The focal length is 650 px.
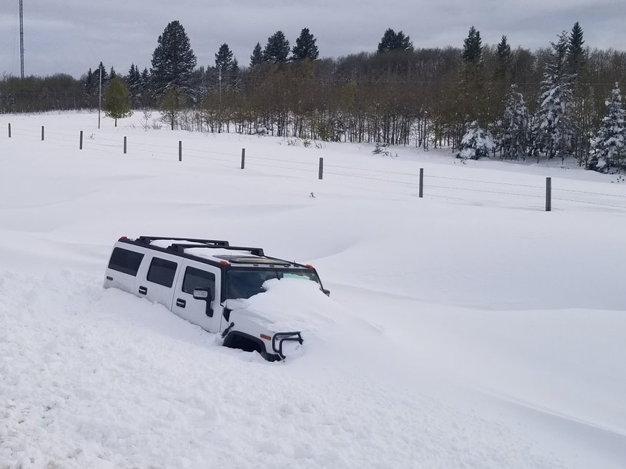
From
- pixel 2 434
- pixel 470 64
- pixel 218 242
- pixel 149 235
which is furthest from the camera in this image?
pixel 470 64

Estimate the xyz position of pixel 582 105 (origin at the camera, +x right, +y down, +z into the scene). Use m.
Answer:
(19.45, -9.40, 48.70)

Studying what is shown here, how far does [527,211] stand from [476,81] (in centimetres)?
3904

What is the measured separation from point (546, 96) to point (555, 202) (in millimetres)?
27822

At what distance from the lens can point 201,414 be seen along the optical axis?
5.84m

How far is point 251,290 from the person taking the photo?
8724 mm

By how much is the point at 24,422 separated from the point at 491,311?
866cm

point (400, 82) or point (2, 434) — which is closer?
point (2, 434)

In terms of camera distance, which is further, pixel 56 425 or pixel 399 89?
pixel 399 89

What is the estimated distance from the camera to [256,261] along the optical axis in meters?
9.36

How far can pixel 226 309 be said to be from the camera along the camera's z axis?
8.52m

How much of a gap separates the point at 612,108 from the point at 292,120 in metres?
32.4

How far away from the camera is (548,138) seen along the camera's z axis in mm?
49377

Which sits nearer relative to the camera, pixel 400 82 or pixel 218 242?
pixel 218 242

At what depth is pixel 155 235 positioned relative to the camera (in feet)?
59.2

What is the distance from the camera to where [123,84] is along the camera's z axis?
232 feet

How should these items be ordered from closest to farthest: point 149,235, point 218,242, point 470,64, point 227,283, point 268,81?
point 227,283 < point 218,242 < point 149,235 < point 470,64 < point 268,81

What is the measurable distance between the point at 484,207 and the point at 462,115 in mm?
35636

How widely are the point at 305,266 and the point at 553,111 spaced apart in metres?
43.0

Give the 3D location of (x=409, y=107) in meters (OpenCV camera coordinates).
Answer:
(8.75, -11.57, 59.92)

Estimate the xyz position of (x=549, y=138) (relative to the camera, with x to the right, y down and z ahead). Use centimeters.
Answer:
(1737, -709, 4932)

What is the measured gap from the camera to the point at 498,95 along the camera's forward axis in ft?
173

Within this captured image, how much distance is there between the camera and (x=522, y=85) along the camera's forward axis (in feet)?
196
